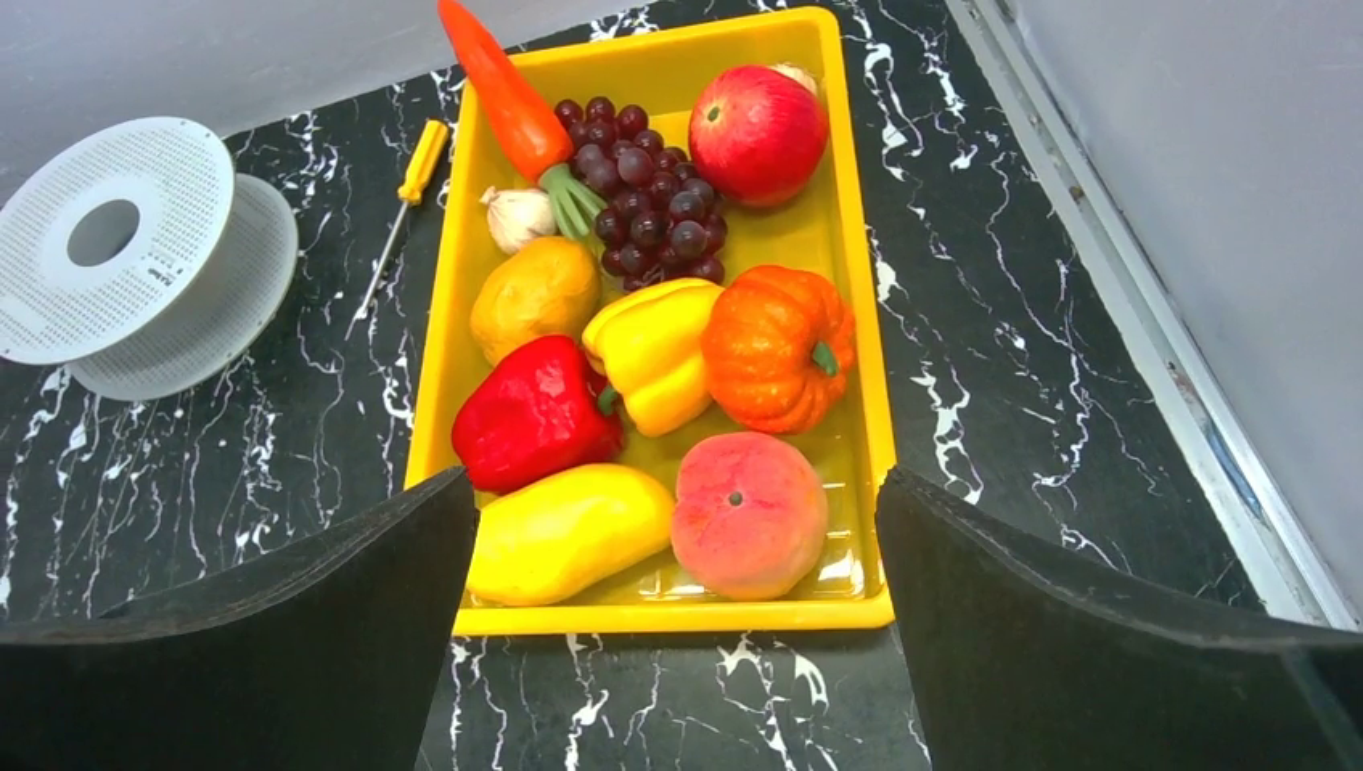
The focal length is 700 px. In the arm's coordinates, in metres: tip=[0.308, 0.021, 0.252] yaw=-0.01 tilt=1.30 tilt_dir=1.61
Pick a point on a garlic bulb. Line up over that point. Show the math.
Garlic bulb: pixel (518, 208)
Spot straight below the gripper: (756, 596)
Error right in the picture ≈ -0.137 m
Error up in the picture ≈ 0.246 m
Picture right, in the arm's axes = (cos(yaw), sin(yaw)) = (cos(-0.01), sin(-0.01)) = (1.000, -0.010)
Picture up, in the arm's axes = (-sin(yaw), cos(yaw)) = (0.010, 1.000)
Move = error right · picture right + error up · picture up = -0.137 · (1.000, -0.010) + 0.246 · (0.010, 1.000) = (-0.135, 0.247) m
New position = tip + move = (0.308, 0.021) + (-0.135, 0.247) = (0.173, 0.268) m
Distance to move = √((-0.135)² + 0.247²) = 0.281 m
Lined up already (within 0.02 m)? 0.281 ≥ 0.02, so no
